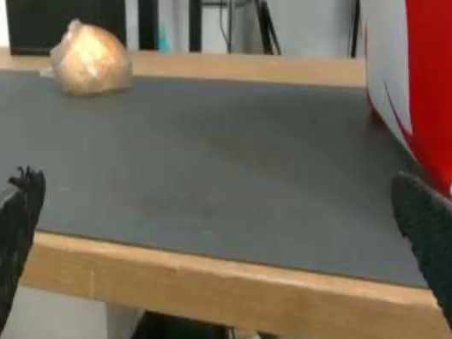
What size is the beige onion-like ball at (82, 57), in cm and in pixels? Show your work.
Real size: about 9.3 cm
Edge pixels: (51, 57), (129, 57)
Apparent size = 129 - 51 = 78 px
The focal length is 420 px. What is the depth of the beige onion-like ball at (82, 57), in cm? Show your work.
Depth = focal length * real size / apparent size = 420 * 9.3 / 78 = 50.1 cm
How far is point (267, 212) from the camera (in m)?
0.271
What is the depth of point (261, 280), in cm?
22.0
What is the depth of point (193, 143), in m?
0.373
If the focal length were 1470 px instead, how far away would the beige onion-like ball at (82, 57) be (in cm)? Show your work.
Depth = focal length * real size / apparent size = 1470 * 9.3 / 78 = 175.3 cm
